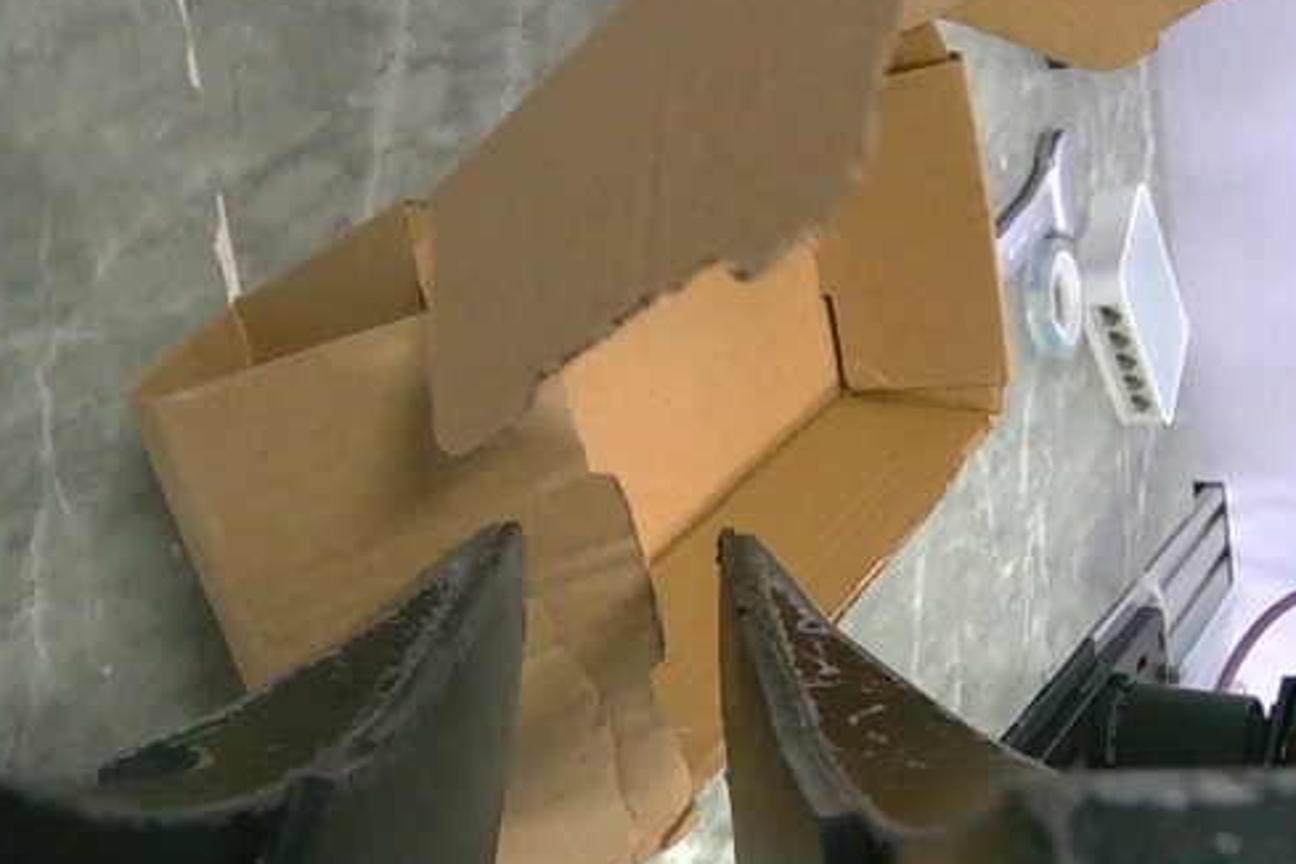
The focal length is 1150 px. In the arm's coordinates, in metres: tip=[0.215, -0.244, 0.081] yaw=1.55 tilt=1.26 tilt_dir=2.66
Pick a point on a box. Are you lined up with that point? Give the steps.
Box: at (783, 329)
Spot straight below the gripper: (603, 549)
Gap right in the picture ≈ 0.147 m
Gap up in the picture ≈ 0.062 m
Picture right, in the arm's axes = (cos(yaw), sin(yaw)) = (cos(1.55), sin(1.55)) = (0.021, 1.000)
Picture up, in the arm's axes = (-sin(yaw), cos(yaw)) = (-1.000, 0.021)
Move = gap right * picture right + gap up * picture up = 0.147 * (0.021, 1.000) + 0.062 * (-1.000, 0.021) = (-0.059, 0.148) m
New position = tip + move = (0.215, -0.244) + (-0.059, 0.148) = (0.156, -0.096) m
Distance to move = sqrt((-0.059)^2 + 0.148^2) = 0.159 m
Lined up (within 0.02 m)? 0.159 >= 0.02, so no
